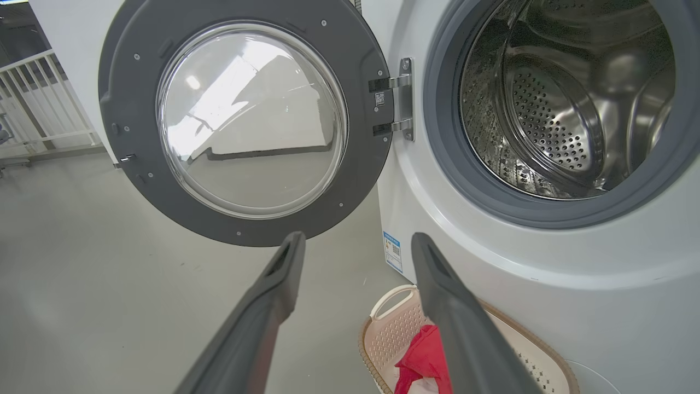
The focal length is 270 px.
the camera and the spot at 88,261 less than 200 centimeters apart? Yep
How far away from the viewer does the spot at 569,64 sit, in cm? 55.1 centimeters
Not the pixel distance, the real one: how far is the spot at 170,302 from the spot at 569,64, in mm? 1225 millimeters
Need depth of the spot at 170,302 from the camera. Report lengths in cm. 83.8 centimeters
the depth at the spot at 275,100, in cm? 41.7 centimeters
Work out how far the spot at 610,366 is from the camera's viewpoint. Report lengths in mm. 342 millimeters
